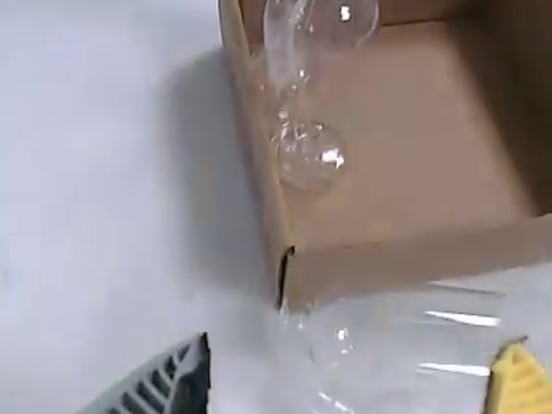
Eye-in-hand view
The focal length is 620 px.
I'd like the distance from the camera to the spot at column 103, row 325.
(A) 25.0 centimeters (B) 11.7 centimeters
A
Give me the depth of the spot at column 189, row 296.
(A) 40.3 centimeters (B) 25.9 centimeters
B
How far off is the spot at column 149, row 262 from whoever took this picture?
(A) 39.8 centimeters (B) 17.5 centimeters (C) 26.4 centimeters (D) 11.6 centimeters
C
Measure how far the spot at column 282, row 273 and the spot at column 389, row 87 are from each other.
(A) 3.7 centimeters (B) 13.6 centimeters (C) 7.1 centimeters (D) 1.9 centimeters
B
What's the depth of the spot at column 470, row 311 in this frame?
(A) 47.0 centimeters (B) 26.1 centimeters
B
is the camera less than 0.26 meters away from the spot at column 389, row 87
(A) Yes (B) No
B
